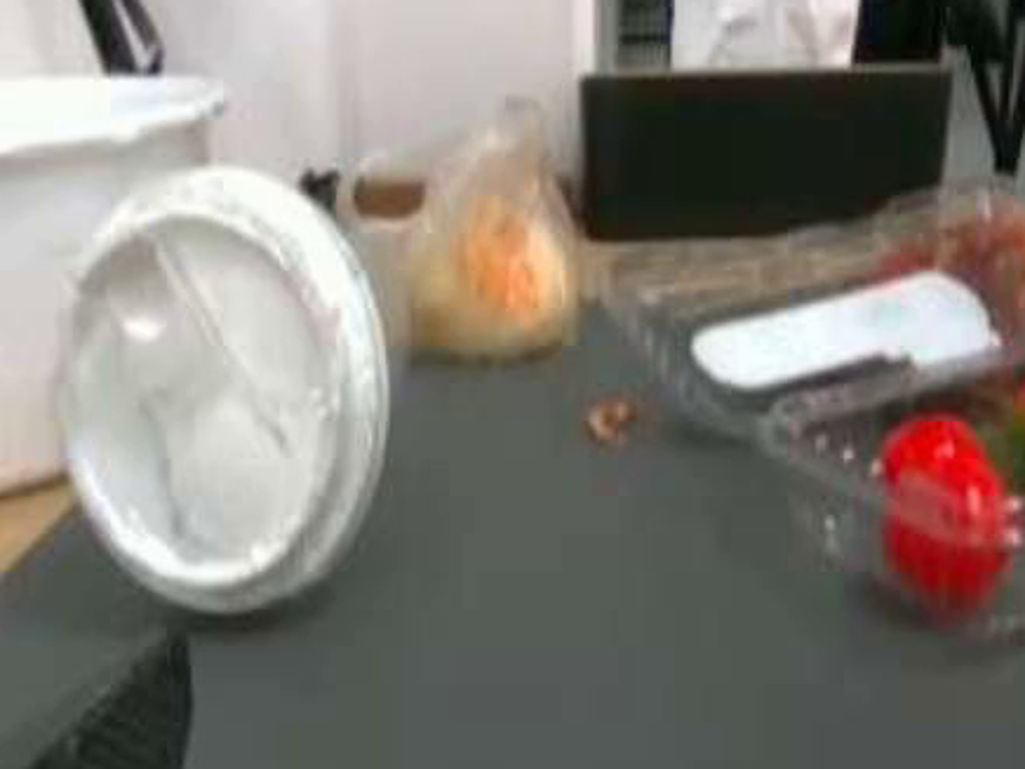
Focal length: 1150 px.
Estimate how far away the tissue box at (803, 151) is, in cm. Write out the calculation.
Actual size ≈ 22.5 cm
Opposite edges: (584, 158), (944, 147)
Size in pixels = sqrt((944 - 584)^2 + (158 - 147)^2) = 360 px
Distance = focal length * actual size / size in pixels = 1150 * 22.5 / 360 = 71.9 cm
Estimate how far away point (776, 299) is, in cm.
44.2
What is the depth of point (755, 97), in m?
0.708
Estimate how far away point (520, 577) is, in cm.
33.7
